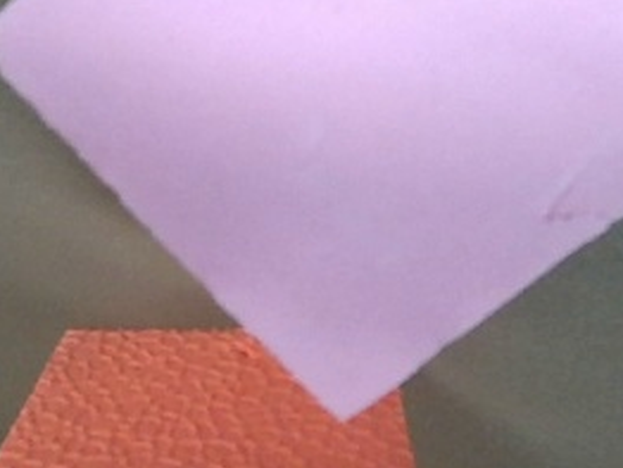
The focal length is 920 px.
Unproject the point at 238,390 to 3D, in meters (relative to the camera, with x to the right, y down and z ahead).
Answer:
(-0.012, 0.026, 0.149)

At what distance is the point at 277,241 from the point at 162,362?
6.5cm

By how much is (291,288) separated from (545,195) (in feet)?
0.095

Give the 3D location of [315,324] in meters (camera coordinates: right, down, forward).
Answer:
(0.000, 0.010, 0.104)

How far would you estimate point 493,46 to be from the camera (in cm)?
9.4

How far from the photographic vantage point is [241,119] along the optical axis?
9.6cm

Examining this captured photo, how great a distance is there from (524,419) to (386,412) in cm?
4.5

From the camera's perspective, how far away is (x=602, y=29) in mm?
93

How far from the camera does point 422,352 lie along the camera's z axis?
0.106 m

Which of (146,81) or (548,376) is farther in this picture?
(548,376)

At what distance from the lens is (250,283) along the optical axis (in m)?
0.102

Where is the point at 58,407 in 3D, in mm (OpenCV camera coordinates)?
(-40, 27, 143)

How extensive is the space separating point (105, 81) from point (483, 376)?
4.11 inches

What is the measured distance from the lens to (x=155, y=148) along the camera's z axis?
9.7 centimetres

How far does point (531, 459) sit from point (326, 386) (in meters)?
0.088

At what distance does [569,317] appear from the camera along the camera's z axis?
17.0 cm

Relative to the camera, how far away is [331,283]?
0.102 metres

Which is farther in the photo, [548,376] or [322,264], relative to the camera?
[548,376]

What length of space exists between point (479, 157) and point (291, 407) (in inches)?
2.46

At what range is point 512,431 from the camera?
17.7cm
